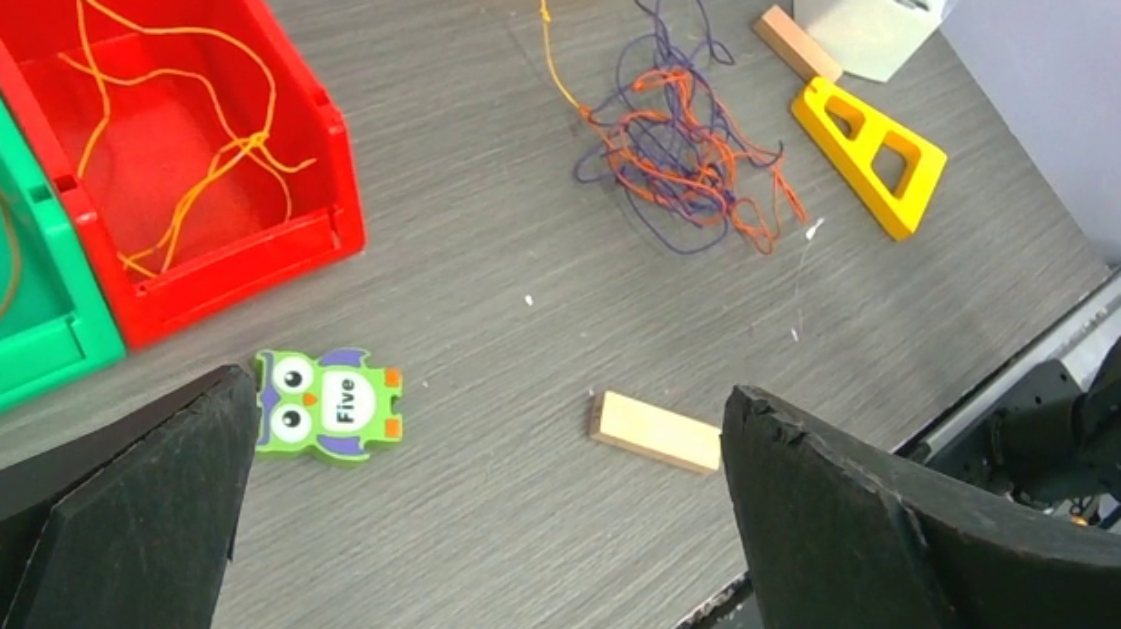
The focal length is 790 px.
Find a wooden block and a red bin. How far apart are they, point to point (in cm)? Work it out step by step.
Wooden block: pixel (801, 53), depth: about 60.0 cm
Red bin: pixel (142, 99), depth: about 40.7 cm
Gap across the image: about 42.4 cm
Depth gap = 60.0 - 40.7 = 19.3 cm
Distance = sqrt(gap across the image^2 + depth gap^2) = sqrt(42.4^2 + 19.3^2) = 46.6 cm
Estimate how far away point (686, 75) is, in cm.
55.2
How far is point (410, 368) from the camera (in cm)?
40.9
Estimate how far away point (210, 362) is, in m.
0.374
